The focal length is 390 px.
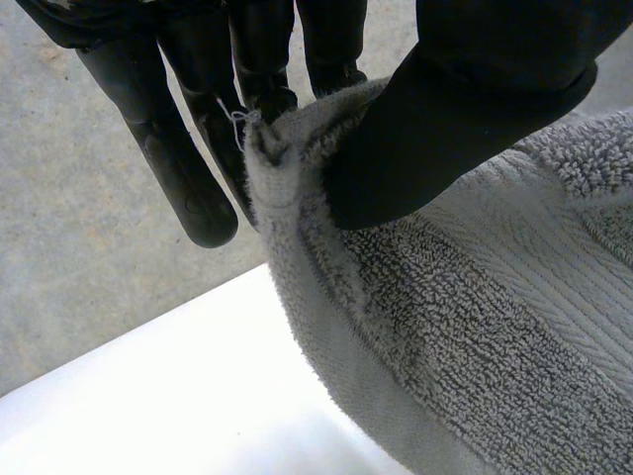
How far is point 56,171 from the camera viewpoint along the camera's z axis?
550 mm

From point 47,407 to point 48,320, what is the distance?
0.139 metres

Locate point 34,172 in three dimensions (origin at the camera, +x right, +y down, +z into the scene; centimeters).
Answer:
(-39.7, -9.6, 53.9)

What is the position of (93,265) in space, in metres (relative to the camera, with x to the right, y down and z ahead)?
(-0.340, 0.038, 0.586)

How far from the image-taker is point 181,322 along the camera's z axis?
1.936 feet

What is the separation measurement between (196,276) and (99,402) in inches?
9.44

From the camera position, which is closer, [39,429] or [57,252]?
[39,429]

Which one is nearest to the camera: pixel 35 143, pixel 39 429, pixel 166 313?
pixel 39 429

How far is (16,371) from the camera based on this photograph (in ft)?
1.852

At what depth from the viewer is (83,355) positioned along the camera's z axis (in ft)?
1.944

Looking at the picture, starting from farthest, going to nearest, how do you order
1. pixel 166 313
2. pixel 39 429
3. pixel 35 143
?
1. pixel 166 313
2. pixel 35 143
3. pixel 39 429

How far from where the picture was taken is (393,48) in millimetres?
742

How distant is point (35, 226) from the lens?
549 millimetres

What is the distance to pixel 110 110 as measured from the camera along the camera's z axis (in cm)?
56.6

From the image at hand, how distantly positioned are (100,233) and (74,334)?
0.162 m

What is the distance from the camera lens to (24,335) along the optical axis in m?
0.562

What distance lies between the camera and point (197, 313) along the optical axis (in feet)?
1.971

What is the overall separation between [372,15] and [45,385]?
2.651 feet

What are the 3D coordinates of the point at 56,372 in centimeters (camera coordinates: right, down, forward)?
(-38.6, 19.5, 57.0)

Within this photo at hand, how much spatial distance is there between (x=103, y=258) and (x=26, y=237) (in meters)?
0.102

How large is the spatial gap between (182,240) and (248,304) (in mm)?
164

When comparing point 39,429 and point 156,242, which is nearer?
point 39,429

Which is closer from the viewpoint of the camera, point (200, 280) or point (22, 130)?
point (22, 130)
